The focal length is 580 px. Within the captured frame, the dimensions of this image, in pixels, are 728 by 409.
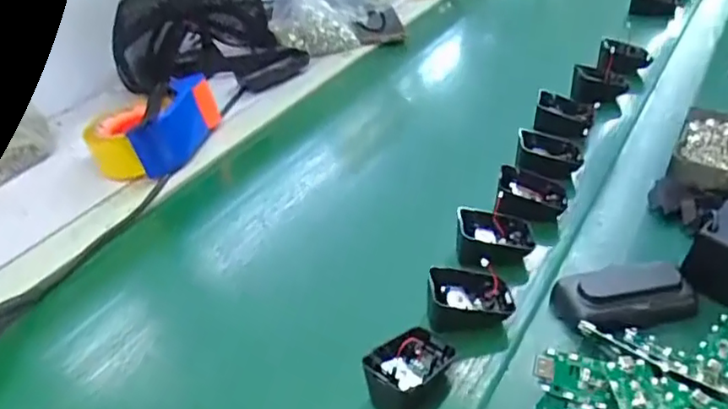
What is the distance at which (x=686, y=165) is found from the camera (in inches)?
22.27

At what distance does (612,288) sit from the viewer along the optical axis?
456 mm

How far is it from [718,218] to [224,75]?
2.029 ft

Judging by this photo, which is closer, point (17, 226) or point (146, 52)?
point (17, 226)

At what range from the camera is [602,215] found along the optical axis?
22.32 inches

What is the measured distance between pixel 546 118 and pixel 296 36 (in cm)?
41.8

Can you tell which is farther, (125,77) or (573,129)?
(125,77)

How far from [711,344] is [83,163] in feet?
2.29

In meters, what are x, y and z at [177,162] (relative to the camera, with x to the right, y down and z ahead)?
(-0.215, -0.048, 0.673)

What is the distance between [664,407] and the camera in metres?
0.37

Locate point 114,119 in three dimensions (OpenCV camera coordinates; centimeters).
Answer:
(-29.8, -10.1, 69.5)

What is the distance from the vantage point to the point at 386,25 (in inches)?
42.69

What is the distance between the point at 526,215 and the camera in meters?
0.57

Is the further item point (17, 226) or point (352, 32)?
point (352, 32)

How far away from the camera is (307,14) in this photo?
0.89m

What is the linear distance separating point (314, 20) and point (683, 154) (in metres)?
0.56

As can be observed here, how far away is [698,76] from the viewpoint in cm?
93.4

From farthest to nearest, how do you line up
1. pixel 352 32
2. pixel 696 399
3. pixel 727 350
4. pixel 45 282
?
pixel 352 32 → pixel 45 282 → pixel 727 350 → pixel 696 399

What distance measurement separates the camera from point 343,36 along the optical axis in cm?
90.2

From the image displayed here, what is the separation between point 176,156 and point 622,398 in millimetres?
516

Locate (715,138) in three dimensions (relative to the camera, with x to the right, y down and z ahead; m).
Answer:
(0.372, -0.070, 0.615)

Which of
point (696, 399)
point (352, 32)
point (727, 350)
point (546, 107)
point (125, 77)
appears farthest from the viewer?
point (352, 32)

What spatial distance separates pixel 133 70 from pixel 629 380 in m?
0.71
